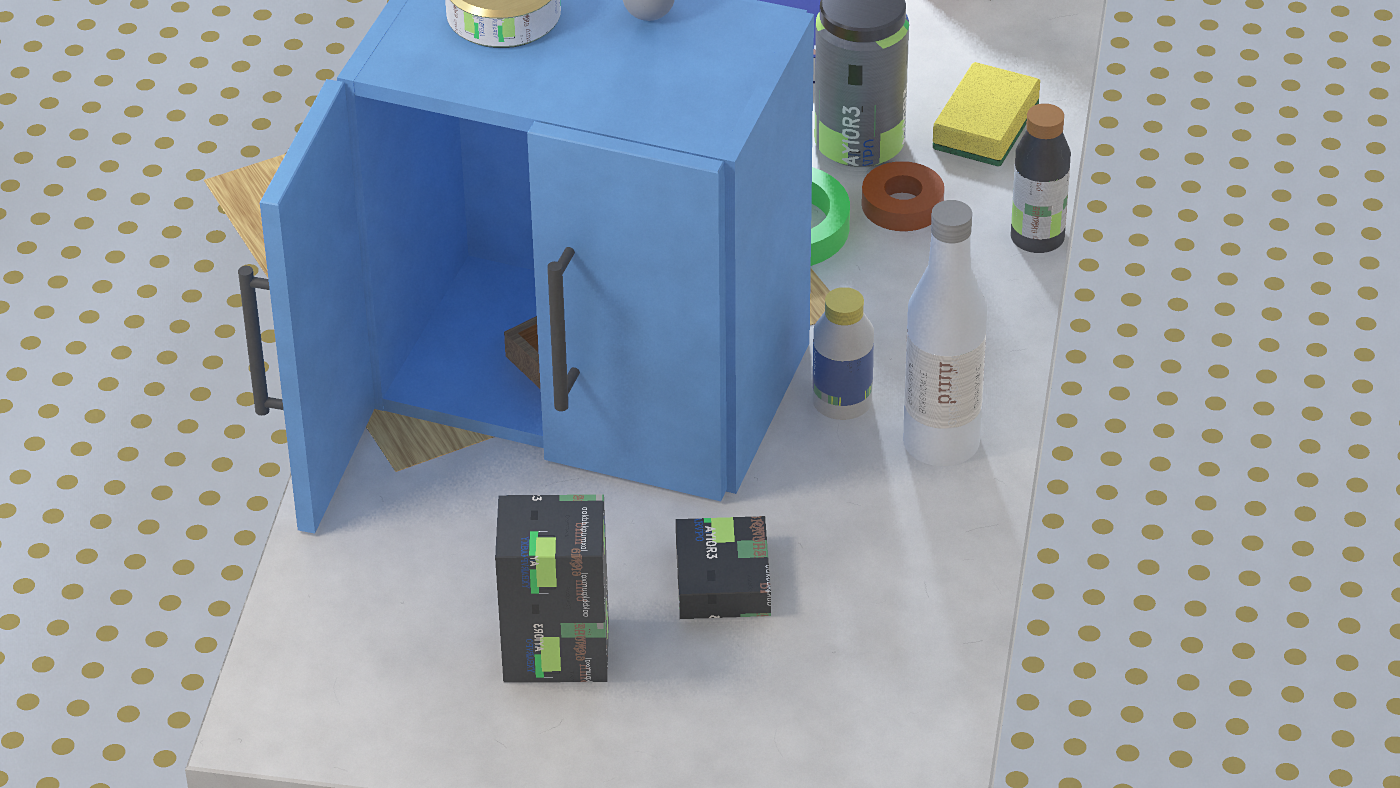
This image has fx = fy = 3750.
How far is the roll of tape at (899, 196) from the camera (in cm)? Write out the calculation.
Actual size ~ 6.7 cm
Endpoints: (862, 196), (943, 196)
Apparent size = 943 - 862 = 81 px
Distance from the camera = focal length * actual size / apparent size = 3750 * 6.7 / 81 = 310.2 cm
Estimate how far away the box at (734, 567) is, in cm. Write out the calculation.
Actual size ~ 6.9 cm
Endpoints: (677, 569), (768, 566)
Apparent size = sqrt((768 - 677)**2 + (569 - 566)**2) = 91 px
Distance from the camera = focal length * actual size / apparent size = 3750 * 6.9 / 91 = 284.3 cm
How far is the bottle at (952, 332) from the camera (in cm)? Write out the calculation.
Actual size ~ 5.9 cm
Endpoints: (907, 331), (985, 334)
Apparent size = sqrt((985 - 907)**2 + (334 - 331)**2) = 78 px
Distance from the camera = focal length * actual size / apparent size = 3750 * 5.9 / 78 = 283.7 cm
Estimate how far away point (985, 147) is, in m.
3.168
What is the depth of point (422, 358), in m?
2.986
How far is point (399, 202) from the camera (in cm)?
289.0
